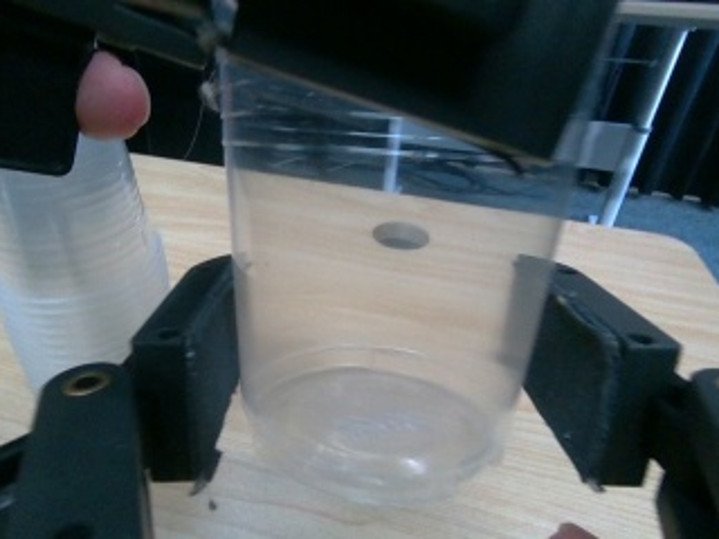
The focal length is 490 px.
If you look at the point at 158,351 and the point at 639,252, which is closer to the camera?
the point at 158,351

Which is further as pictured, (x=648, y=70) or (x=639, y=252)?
(x=648, y=70)

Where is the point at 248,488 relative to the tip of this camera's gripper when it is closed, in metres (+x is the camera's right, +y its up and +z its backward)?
(-0.052, -0.093, -0.105)

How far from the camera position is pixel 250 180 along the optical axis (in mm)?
80

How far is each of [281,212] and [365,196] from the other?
1.4cm

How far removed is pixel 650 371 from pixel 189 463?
0.243 ft

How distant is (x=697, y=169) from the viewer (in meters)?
2.002

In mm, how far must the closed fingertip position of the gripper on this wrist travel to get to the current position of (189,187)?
416

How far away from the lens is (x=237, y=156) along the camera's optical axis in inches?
3.13

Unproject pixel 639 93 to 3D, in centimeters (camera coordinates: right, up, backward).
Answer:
(101.7, 64.4, -183.5)

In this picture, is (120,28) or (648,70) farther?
(648,70)

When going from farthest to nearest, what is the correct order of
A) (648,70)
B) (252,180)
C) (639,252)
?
(648,70) → (639,252) → (252,180)

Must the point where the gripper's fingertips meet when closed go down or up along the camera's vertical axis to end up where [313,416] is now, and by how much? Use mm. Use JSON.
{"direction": "down", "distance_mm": 21}

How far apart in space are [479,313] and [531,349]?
2.0 cm

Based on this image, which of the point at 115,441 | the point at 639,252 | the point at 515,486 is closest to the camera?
the point at 115,441

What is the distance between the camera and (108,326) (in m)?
0.190

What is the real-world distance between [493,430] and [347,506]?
14.5 centimetres

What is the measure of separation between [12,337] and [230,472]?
11.1 cm

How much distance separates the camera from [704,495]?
0.227 feet

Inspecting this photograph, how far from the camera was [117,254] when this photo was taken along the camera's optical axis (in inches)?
7.28

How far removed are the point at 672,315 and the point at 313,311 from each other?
14.11 inches

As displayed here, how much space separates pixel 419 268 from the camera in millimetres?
79

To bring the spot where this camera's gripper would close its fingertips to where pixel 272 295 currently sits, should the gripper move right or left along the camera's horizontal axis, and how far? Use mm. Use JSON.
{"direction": "left", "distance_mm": 17}

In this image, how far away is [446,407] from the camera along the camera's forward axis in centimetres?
8.9

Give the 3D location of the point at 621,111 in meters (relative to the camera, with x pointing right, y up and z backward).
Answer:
(0.982, 0.597, -1.891)

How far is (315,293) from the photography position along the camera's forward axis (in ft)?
0.270

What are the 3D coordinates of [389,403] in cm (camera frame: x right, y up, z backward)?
(0.5, -2.4, -8.8)
